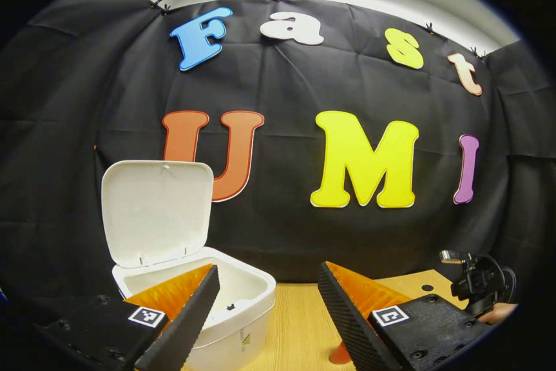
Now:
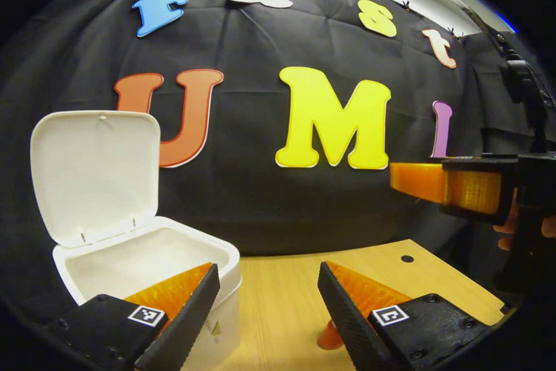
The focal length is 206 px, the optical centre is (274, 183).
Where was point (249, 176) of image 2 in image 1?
[286, 212]
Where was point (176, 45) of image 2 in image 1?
[218, 82]
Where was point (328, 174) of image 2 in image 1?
[358, 213]
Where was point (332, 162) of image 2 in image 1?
[362, 203]
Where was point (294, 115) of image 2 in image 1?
[328, 159]
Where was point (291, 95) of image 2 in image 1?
[326, 140]
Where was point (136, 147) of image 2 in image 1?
[193, 191]
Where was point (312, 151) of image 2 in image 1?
[344, 193]
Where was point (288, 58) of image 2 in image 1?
[323, 101]
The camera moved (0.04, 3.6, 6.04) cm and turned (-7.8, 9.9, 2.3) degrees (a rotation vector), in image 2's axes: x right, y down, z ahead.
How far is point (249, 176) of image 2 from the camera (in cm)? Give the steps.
Same point in image 1: (286, 212)
Lens distortion: small
Corrected for the turn = (286, 212) rotated by (7.8, -9.9, -2.3) degrees = (251, 184)
Parallax in y = 184 - 176 = 8 px, too small to triangulate
Depth: about 51.7 cm
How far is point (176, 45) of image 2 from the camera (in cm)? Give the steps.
Same point in image 1: (218, 82)
Lens distortion: too large to triangulate
Depth: about 40.0 cm
